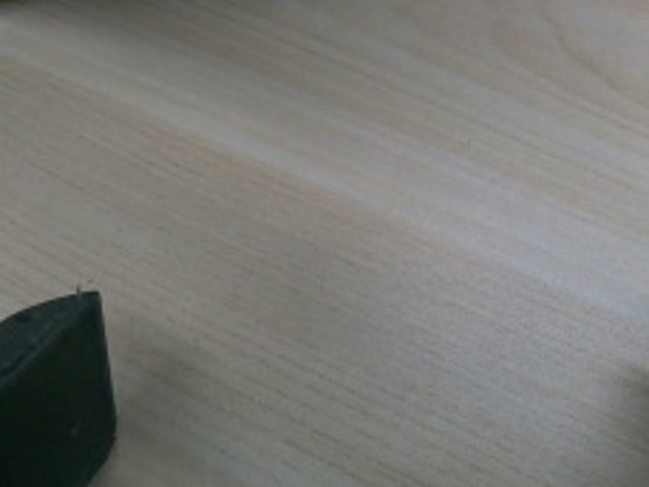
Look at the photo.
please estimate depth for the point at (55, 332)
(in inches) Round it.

3 inches

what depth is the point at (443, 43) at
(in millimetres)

137 millimetres

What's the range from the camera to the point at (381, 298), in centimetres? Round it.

11 centimetres

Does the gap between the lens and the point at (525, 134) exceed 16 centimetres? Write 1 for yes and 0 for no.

0

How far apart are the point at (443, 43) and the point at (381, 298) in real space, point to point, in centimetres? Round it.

6 centimetres

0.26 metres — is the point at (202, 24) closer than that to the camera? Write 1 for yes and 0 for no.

1

